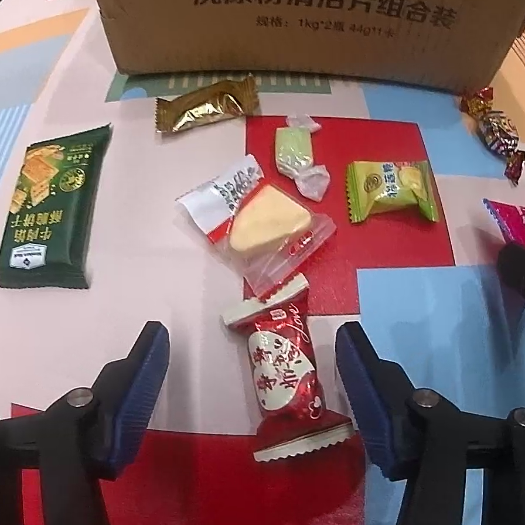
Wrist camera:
Operator: If the gold packet at (228,98) were stacked directly on top of the green cracker pack at (43,252), which way would the gold packet at (228,98) have to shift sideways in the image: left or right?
Robot: left
Operator: Counting pixel rows from the top of the image, which of the gold packet at (228,98) or the green cracker pack at (43,252) has the lower row index?
Robot: the gold packet
Operator: Suppose the green cracker pack at (43,252) is rotated so it points at the gold packet at (228,98). Does it then point right or left in the camera's view?
Robot: right
